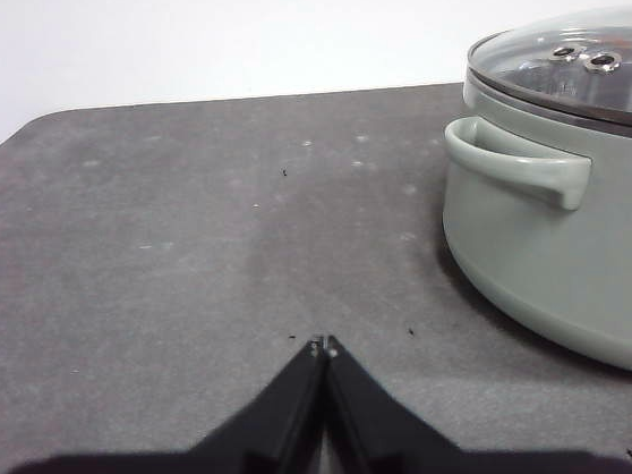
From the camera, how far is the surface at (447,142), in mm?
approximately 251 mm
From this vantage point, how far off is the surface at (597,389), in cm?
approximately 26.2 cm
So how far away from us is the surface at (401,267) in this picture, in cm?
approximately 36.8 cm
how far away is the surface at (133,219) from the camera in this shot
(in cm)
approximately 45.2 cm
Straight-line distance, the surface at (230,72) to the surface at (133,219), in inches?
approximately 14.4 in
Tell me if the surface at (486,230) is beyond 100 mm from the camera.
yes
